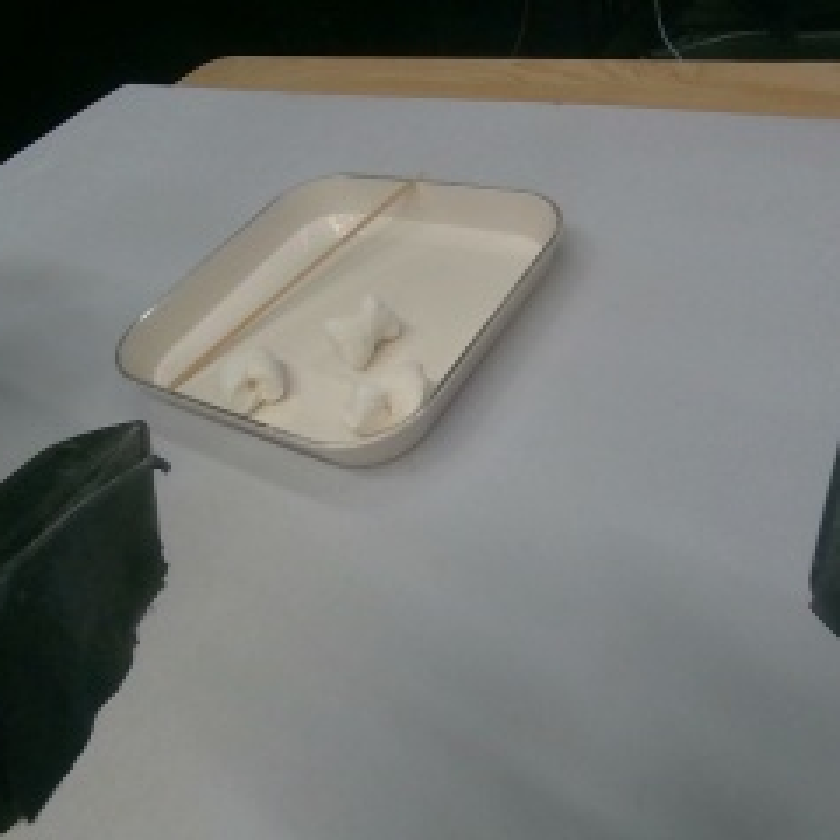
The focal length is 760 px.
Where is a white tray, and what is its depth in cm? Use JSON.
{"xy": [449, 257], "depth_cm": 32.6}
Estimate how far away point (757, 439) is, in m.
0.223
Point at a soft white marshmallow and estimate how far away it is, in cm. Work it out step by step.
Position in the image: (253, 372)
Opposite edges: (225, 391), (282, 365)
Apparent size = √((282 - 225)² + (391 - 365)²) = 63 px
Actual size ≈ 2.3 cm
Depth = focal length × actual size / apparent size = 760 × 2.3 / 63 = 27.7 cm
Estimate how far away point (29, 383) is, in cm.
34.6
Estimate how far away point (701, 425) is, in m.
0.232
